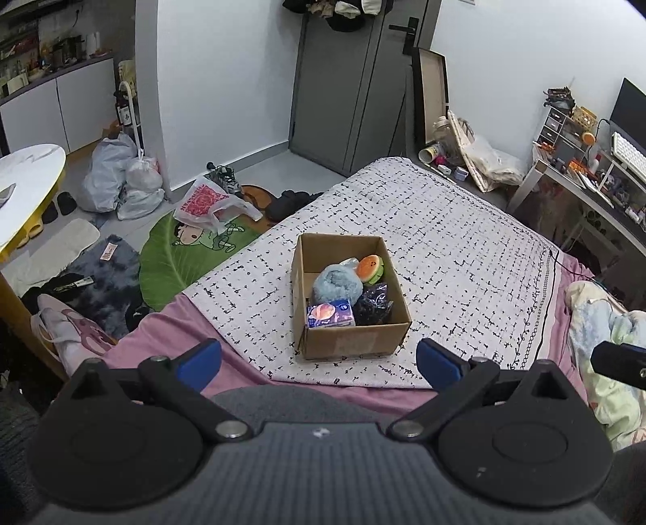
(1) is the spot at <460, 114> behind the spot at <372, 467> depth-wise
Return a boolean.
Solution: true
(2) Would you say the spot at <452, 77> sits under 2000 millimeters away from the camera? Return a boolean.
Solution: true
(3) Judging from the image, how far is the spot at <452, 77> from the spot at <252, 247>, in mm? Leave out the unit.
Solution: 1236
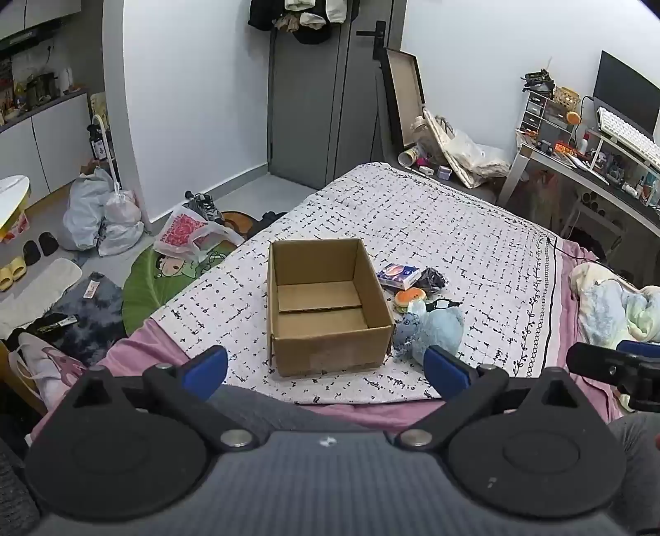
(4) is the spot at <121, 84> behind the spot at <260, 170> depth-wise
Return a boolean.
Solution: false
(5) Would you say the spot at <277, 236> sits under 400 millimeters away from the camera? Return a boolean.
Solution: false
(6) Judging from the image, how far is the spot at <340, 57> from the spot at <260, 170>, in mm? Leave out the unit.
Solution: 897
